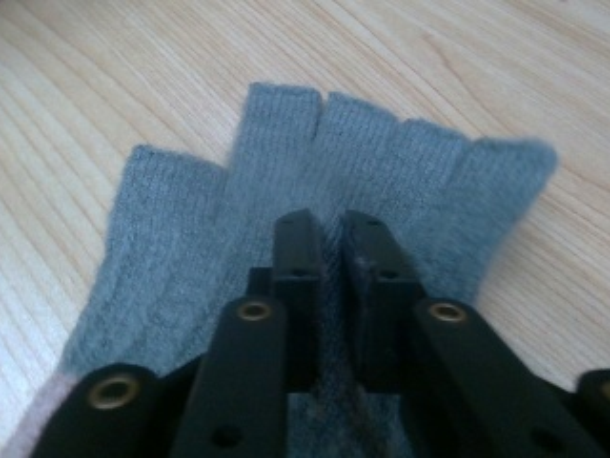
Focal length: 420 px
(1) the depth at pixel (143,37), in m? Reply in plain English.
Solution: From the viewpoint of this photo, pixel (143,37) is 0.156 m away.
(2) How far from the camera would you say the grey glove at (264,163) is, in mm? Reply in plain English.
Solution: The grey glove at (264,163) lies at roughly 109 mm from the camera.
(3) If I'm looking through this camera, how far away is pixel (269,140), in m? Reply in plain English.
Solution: From where the picture was taken, pixel (269,140) is about 0.116 m away.
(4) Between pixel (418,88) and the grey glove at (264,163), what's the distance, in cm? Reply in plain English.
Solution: Taking depth into account, pixel (418,88) and the grey glove at (264,163) are 7.2 cm apart.
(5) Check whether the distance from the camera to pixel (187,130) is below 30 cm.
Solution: yes
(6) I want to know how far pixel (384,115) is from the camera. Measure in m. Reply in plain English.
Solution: The camera is separated from pixel (384,115) by 0.120 m.
